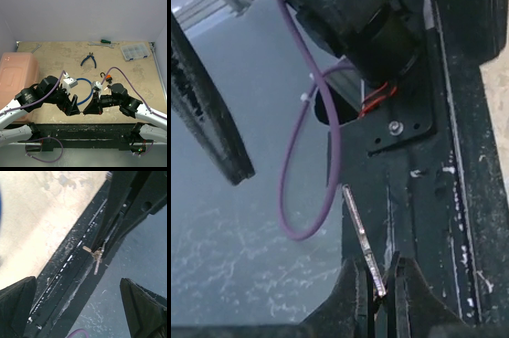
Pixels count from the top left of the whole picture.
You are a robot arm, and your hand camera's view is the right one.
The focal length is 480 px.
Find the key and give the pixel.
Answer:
[361, 228]

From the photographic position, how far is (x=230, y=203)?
0.54 meters

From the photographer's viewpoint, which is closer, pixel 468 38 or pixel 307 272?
pixel 468 38

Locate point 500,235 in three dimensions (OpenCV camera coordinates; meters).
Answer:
(0.118, 0.049, 0.341)

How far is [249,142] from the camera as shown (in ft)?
1.87

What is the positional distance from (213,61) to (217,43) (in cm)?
3.7

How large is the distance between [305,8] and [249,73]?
28.2 cm

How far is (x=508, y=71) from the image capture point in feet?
1.31

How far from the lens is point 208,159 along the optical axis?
606 millimetres

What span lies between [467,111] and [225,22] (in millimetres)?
485

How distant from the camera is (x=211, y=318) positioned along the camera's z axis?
0.47 meters

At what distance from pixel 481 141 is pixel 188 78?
31.1cm

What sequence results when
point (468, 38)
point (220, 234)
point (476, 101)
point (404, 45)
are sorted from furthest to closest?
point (220, 234) → point (404, 45) → point (476, 101) → point (468, 38)

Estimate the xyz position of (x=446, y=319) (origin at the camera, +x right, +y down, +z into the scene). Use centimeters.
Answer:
(2.0, 2.8, 8.9)

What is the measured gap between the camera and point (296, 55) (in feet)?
1.95

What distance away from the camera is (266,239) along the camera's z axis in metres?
0.48

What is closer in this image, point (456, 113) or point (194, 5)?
point (456, 113)

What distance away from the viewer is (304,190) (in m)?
0.48
